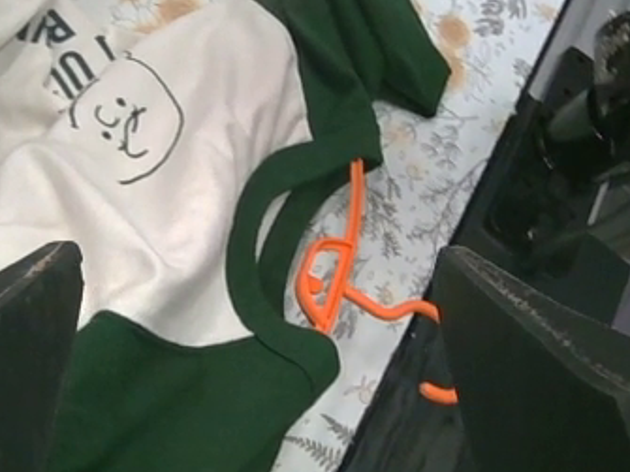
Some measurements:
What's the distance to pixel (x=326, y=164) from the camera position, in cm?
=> ~46.4 centimeters.
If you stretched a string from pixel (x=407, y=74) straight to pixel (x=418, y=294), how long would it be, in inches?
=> ~5.9 inches.
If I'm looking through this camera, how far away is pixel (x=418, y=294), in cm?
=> ~49.0 centimeters.
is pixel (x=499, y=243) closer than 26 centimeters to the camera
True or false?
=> False.
